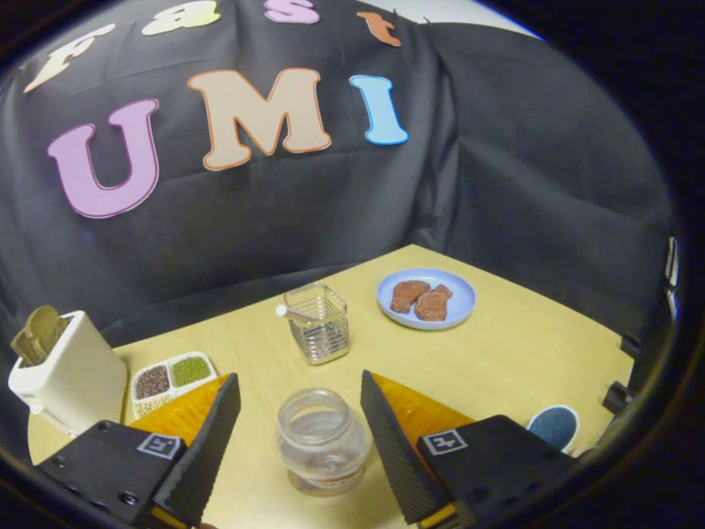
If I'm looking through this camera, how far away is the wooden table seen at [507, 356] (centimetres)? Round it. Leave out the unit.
34
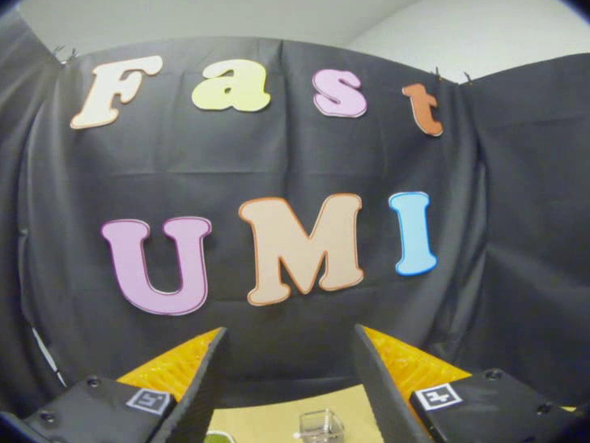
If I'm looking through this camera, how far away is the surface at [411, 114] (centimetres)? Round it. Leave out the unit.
89
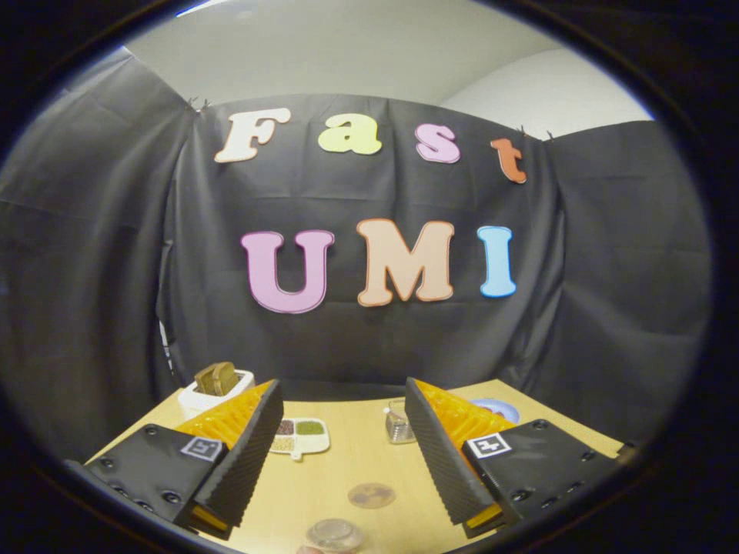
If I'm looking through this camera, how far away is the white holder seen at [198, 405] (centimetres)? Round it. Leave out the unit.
31
